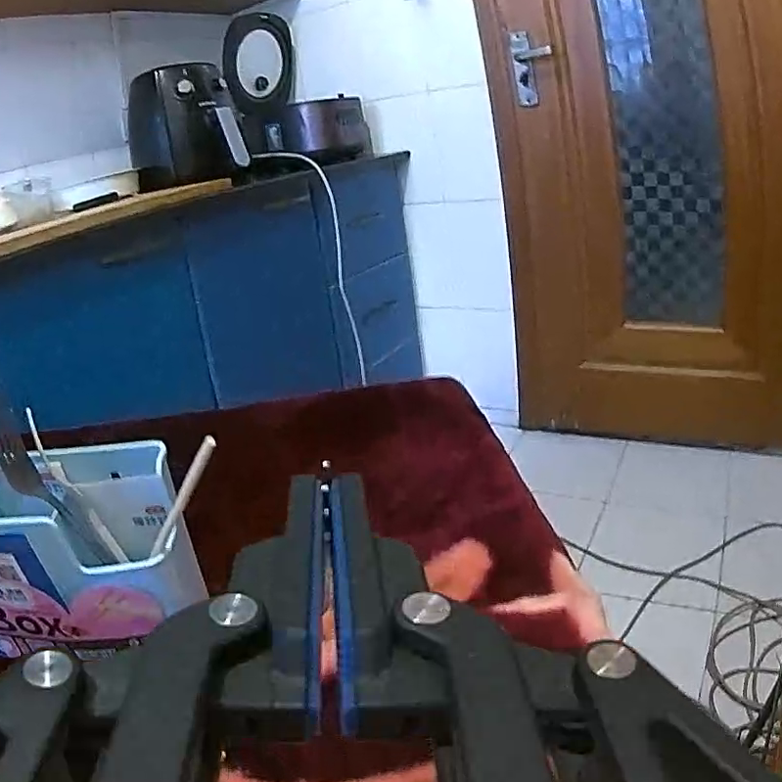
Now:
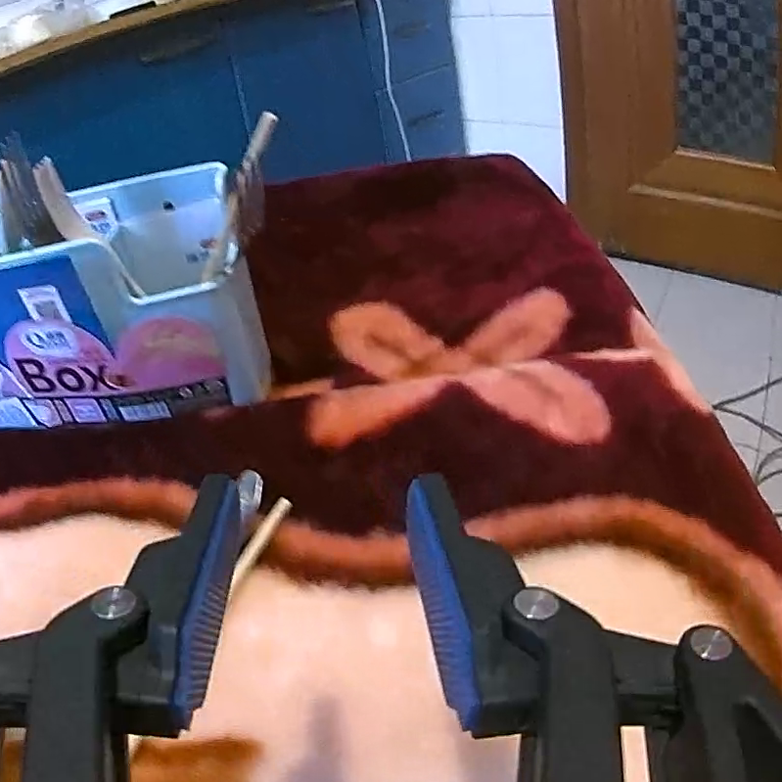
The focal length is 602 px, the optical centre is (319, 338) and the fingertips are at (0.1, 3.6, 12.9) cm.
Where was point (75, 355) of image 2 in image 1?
[33, 608]
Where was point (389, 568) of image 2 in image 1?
out of view
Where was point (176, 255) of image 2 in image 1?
[123, 517]
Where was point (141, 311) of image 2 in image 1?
[91, 579]
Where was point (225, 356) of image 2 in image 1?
[167, 615]
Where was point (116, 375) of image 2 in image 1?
[71, 626]
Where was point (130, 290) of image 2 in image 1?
[81, 560]
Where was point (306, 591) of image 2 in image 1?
out of view
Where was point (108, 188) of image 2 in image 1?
[59, 453]
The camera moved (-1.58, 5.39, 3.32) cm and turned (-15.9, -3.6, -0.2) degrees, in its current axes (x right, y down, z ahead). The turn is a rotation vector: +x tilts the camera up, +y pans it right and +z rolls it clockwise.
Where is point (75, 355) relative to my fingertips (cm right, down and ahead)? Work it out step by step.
Match in image 1: (33, 608)
Lens distortion: too large to triangulate
Depth ≈ 27.8 cm
Right of the camera ≈ -12.0 cm
Down from the camera ≈ 0.8 cm
From the fingertips = (right, down, depth) - fingertips = (-12.0, 0.8, 27.8) - (0.1, 3.6, 12.9) = (-12.1, -2.8, 14.9) cm
Between the fingers? no
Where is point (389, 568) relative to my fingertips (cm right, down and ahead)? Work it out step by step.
Match in image 1: out of view, so can't triangulate
Depth ≈ 20.7 cm
Right of the camera ≈ 2.5 cm
Down from the camera ≈ 8.4 cm
From the fingertips = (right, down, depth) - fingertips = (2.5, 8.4, 20.7) - (0.1, 3.6, 12.9) = (2.4, 4.8, 7.8) cm
Between the fingers? no
